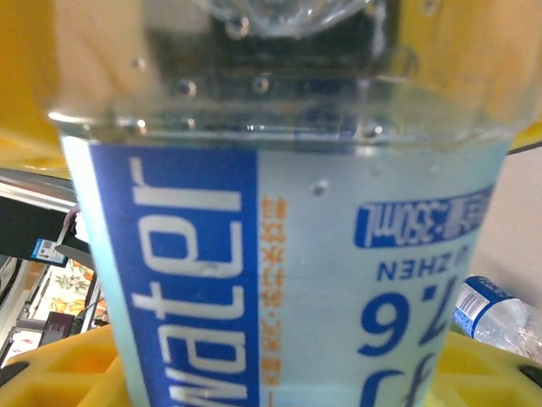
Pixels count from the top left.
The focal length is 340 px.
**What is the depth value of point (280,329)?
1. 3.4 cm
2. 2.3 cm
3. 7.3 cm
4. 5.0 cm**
4.

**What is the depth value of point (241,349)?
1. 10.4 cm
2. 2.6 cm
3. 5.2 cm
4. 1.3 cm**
3.

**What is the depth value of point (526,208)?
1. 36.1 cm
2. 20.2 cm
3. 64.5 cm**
1.

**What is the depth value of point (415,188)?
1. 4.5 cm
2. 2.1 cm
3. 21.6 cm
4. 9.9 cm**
1.

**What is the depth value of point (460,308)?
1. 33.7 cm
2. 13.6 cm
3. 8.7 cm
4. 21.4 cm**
1.

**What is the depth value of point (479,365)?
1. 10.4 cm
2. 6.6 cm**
2.

